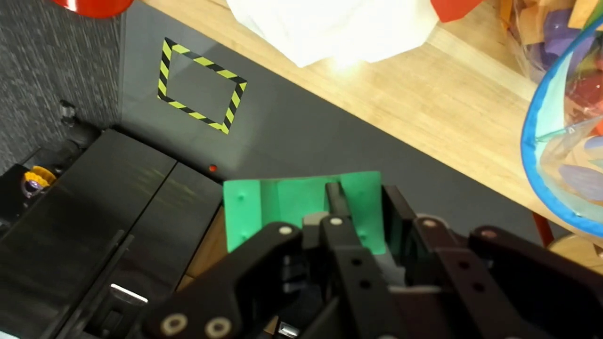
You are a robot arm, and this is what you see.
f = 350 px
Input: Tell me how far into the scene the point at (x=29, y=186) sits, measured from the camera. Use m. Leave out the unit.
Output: 2.1
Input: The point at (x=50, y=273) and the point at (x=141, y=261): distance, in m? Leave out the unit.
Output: 0.4
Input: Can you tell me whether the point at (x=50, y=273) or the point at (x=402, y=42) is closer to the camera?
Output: point at (x=402, y=42)
